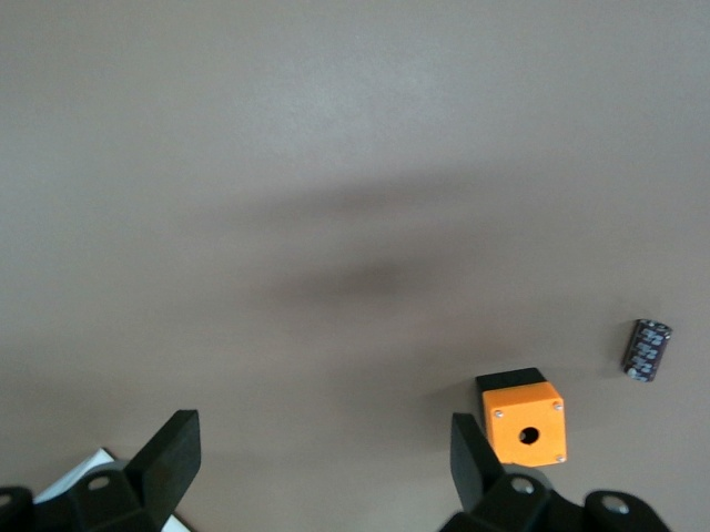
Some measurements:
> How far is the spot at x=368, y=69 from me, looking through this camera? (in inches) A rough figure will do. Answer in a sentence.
Looking through the camera, the spot at x=368, y=69 is about 16 in away.
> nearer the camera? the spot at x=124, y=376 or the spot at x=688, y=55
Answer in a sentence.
Weighing the spot at x=124, y=376 against the spot at x=688, y=55 for camera distance, the nearer is the spot at x=688, y=55.
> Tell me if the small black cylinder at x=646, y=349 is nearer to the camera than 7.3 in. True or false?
false
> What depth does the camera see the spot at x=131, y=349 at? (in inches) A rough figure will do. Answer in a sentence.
The z-distance from the camera to the spot at x=131, y=349 is 19 in.
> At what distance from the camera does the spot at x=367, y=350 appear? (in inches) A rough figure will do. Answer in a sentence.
The spot at x=367, y=350 has a depth from the camera of 19 in.
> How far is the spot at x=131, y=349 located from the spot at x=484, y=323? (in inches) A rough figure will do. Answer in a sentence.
The spot at x=131, y=349 and the spot at x=484, y=323 are 15 in apart.
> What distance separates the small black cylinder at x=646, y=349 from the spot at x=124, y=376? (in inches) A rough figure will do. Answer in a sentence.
The segment joining the small black cylinder at x=646, y=349 and the spot at x=124, y=376 has a length of 23 in.
